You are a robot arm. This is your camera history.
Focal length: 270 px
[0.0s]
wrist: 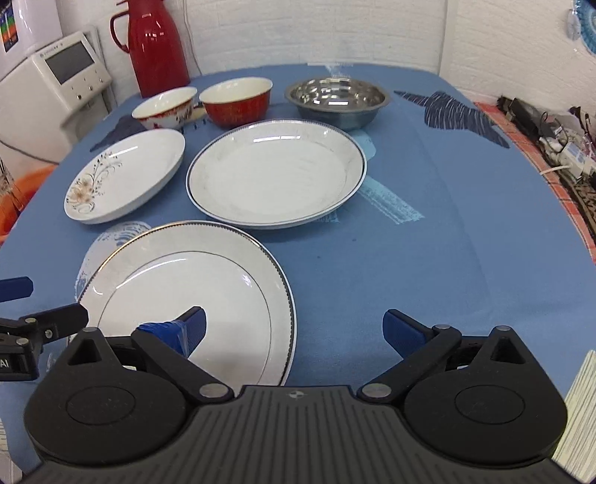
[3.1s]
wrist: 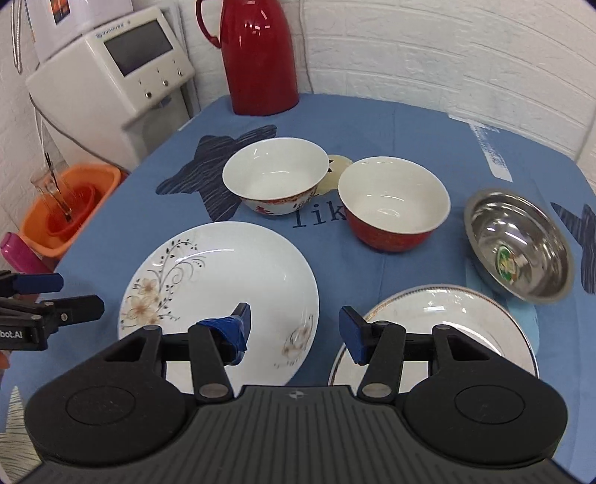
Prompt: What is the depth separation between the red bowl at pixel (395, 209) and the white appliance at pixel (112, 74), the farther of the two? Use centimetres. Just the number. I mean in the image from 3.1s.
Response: 7.1

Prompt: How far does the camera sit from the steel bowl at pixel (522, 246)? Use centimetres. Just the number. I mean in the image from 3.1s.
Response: 23.5

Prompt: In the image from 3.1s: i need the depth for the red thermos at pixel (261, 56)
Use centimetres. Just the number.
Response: 40.7

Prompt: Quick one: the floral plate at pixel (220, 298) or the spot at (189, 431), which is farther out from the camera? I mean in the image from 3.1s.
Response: floral plate at pixel (220, 298)

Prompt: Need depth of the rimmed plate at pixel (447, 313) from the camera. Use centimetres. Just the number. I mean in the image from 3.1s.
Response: 20.1

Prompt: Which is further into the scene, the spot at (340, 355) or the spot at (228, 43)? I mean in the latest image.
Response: spot at (228, 43)

